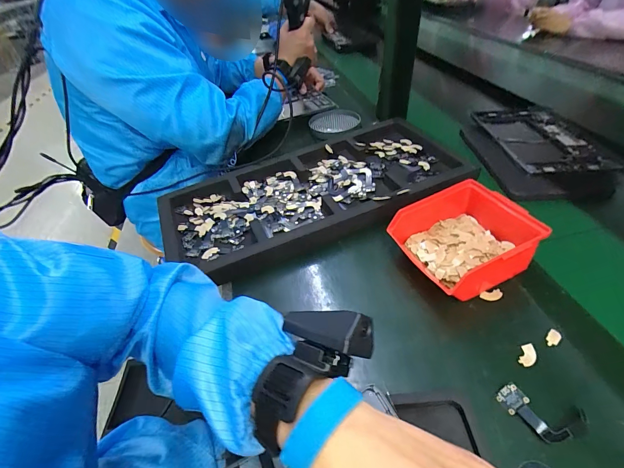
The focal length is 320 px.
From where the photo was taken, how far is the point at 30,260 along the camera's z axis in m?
0.23

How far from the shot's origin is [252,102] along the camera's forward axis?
2.077ft

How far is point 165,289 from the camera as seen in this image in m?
0.29

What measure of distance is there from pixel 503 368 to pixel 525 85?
3.977ft

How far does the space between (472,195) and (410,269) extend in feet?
0.44

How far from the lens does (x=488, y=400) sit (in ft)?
0.96

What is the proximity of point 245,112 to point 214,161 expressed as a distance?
4.54 inches

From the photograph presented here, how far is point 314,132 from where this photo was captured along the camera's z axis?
701mm

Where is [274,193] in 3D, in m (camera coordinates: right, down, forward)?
(-0.063, -0.069, 0.542)

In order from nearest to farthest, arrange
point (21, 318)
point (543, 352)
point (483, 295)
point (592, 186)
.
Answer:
1. point (21, 318)
2. point (543, 352)
3. point (483, 295)
4. point (592, 186)

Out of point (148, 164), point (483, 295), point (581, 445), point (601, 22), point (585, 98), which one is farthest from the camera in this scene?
point (585, 98)

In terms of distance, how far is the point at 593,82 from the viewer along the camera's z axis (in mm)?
968

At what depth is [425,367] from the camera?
32.3 centimetres

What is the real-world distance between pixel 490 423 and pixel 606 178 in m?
0.43

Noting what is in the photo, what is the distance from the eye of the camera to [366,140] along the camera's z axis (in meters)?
0.61

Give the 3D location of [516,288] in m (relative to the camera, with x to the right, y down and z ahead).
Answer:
(0.235, 0.063, 0.369)

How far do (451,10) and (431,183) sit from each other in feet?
4.41

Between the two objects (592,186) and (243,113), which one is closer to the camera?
(592,186)

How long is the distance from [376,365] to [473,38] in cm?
159.3

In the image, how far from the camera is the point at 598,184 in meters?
0.48

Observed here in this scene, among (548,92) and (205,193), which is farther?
(548,92)

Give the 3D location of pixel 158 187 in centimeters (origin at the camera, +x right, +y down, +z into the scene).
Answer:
(-33.7, -10.3, 70.4)
